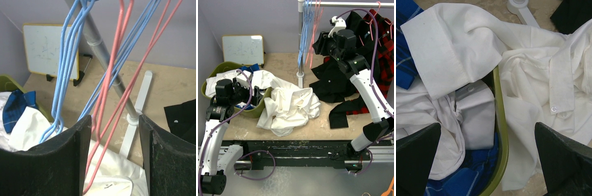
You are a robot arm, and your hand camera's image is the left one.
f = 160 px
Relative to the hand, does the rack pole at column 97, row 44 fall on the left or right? Left
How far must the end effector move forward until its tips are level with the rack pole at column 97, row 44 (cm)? ~12.6 centimetres
